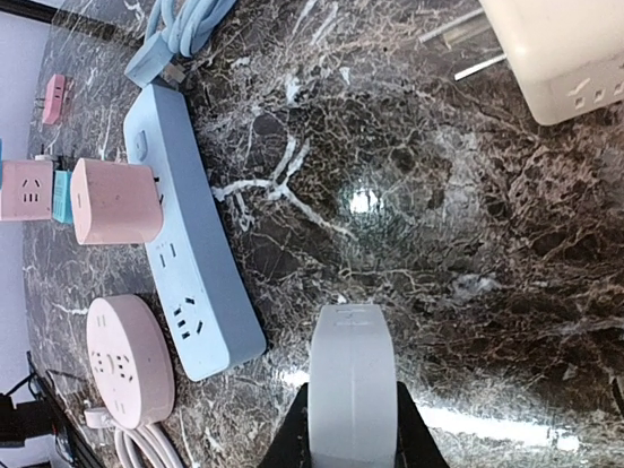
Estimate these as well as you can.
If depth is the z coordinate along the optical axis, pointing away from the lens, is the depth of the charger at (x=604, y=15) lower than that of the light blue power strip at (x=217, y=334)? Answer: yes
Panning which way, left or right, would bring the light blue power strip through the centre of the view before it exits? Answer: left
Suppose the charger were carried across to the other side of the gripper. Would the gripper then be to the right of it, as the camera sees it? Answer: yes
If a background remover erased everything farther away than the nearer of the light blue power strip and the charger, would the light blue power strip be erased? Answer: yes
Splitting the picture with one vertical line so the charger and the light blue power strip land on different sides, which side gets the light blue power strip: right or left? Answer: left
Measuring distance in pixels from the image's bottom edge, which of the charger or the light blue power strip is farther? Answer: the charger
